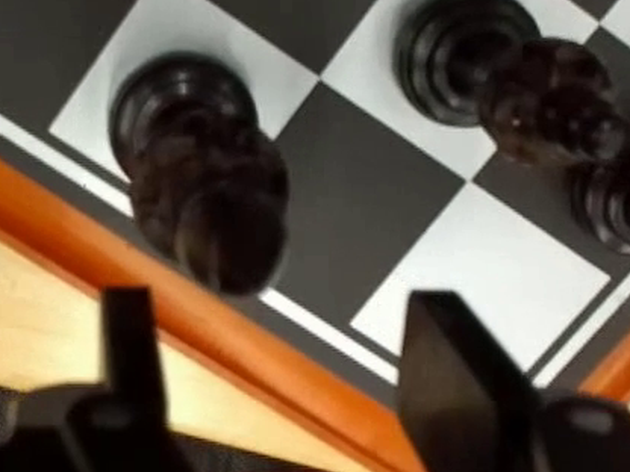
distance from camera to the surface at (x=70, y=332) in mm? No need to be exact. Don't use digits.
Two hundred fifty-nine millimetres

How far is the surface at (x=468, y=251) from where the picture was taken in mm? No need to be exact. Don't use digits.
Two hundred fifty-four millimetres

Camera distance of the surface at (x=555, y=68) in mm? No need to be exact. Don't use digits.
One hundred eighty-seven millimetres

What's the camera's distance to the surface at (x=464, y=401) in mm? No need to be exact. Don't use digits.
One hundred fifty-four millimetres

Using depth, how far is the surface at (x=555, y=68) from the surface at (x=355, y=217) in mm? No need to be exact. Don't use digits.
Seventy millimetres

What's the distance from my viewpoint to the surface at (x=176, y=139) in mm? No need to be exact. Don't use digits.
One hundred eighty millimetres

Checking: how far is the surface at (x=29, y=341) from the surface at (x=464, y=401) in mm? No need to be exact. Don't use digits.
One hundred thirty-six millimetres

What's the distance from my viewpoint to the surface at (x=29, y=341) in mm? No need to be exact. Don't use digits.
Two hundred fifty-nine millimetres

